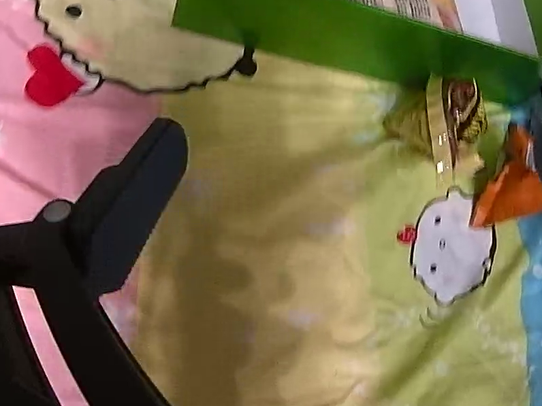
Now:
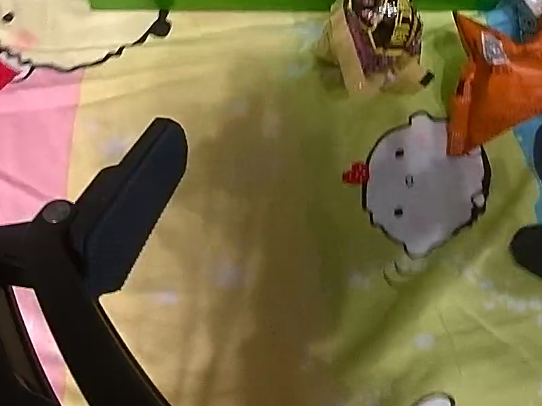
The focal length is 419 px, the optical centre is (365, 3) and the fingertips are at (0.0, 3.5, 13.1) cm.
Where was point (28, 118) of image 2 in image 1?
[98, 141]
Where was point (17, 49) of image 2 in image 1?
[84, 56]
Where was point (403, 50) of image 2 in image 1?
[466, 142]
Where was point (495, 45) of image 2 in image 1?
[532, 154]
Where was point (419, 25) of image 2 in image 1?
[485, 126]
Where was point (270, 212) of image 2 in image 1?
[339, 259]
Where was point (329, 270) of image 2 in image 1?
[380, 310]
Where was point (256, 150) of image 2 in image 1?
[330, 204]
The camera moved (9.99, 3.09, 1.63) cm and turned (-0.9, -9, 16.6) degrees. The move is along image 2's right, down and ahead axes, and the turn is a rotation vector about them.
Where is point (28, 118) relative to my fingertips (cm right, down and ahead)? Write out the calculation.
Match in image 1: (98, 141)
Lens distortion: too large to triangulate
Estimated depth ~ 16.0 cm
Right of the camera ~ -17.7 cm
Down from the camera ~ 6.0 cm
Offset = (right, down, depth) - fingertips = (-17.7, 6.0, 16.0) - (0.0, 3.5, 13.1) = (-17.7, 2.5, 2.9) cm
Would the fingertips close on that exact spot? no
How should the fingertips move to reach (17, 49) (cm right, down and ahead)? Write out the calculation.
Match in image 1: (84, 56)
Lens distortion: too large to triangulate
Estimated depth ~ 17.5 cm
Right of the camera ~ -19.8 cm
Down from the camera ~ 2.6 cm
Offset = (right, down, depth) - fingertips = (-19.8, 2.6, 17.5) - (0.0, 3.5, 13.1) = (-19.8, -0.9, 4.4) cm
Would the fingertips close on that exact spot? no
